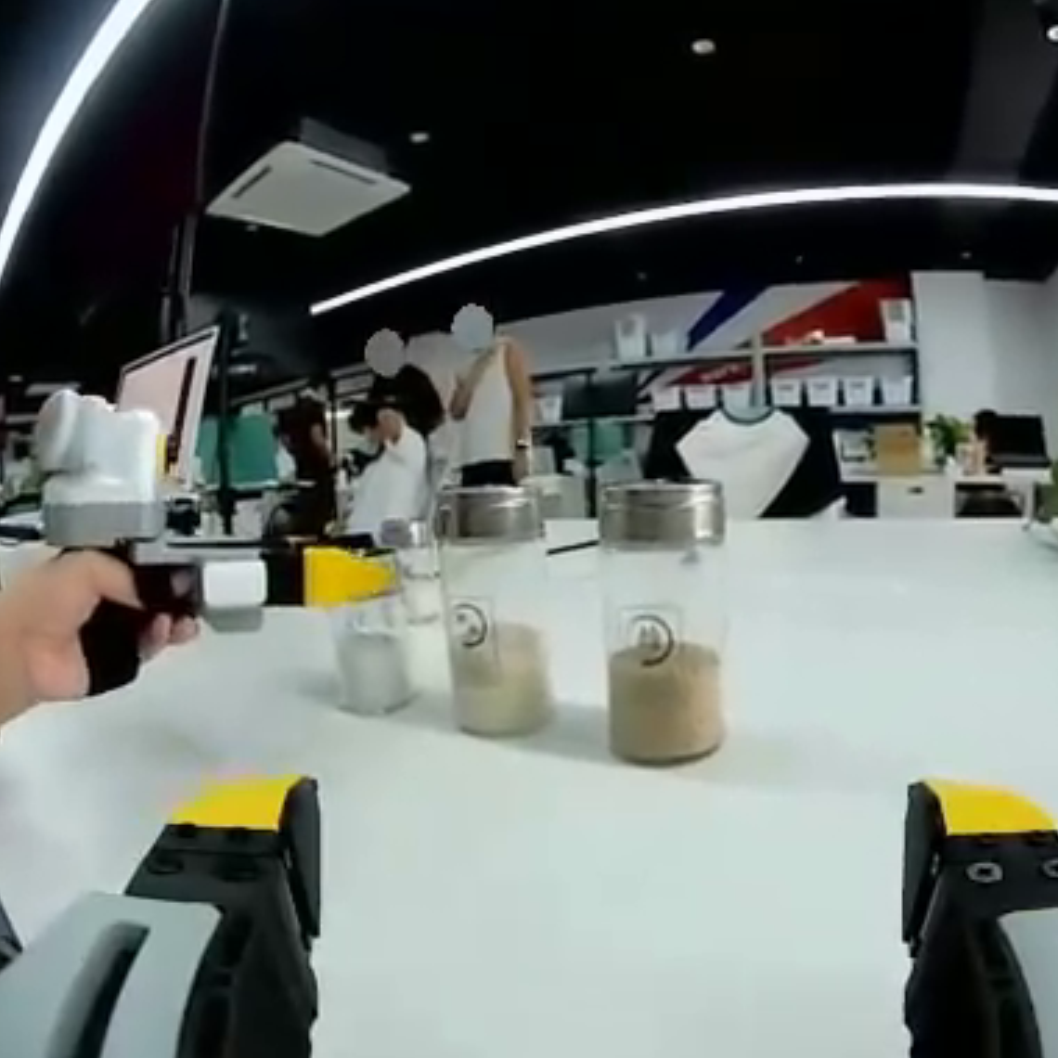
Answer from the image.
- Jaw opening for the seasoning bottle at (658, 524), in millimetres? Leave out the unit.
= 50
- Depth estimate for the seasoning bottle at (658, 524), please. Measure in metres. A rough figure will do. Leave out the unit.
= 0.23
